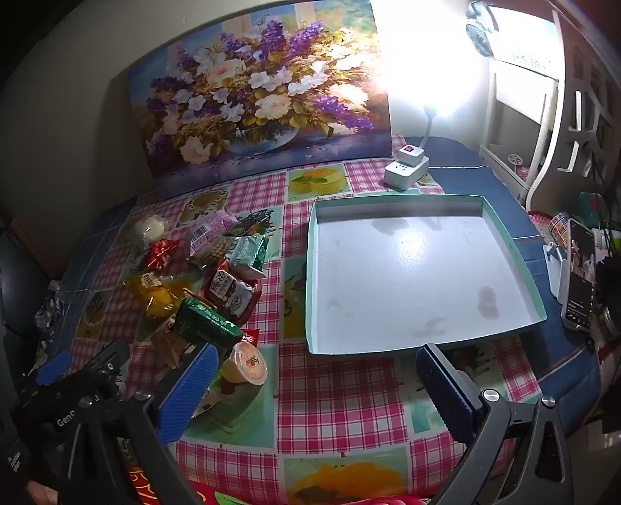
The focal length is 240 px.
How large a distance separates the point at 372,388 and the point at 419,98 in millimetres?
642

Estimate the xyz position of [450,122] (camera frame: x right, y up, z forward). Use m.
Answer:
(0.373, 0.415, 0.477)

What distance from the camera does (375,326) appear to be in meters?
0.250

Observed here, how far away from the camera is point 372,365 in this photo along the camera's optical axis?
0.227 m

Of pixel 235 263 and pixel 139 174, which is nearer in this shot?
pixel 235 263

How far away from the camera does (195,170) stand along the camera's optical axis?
47.8 centimetres

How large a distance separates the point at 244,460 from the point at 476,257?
37.6cm

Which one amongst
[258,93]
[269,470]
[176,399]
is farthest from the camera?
[258,93]

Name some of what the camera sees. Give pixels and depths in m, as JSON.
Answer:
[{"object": "bare tray", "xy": [505, 249], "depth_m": 0.267}]

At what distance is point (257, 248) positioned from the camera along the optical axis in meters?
0.315

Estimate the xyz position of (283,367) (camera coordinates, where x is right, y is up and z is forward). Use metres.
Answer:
(-0.032, -0.100, 0.240)

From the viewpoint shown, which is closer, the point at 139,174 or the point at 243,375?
the point at 243,375

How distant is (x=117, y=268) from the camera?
396 millimetres

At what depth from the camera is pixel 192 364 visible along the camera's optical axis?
0.279 feet

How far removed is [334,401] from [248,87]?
554mm

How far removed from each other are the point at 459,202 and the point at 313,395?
1.158 ft

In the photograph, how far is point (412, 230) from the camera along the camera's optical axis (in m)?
0.322

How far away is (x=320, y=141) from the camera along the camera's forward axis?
448 mm
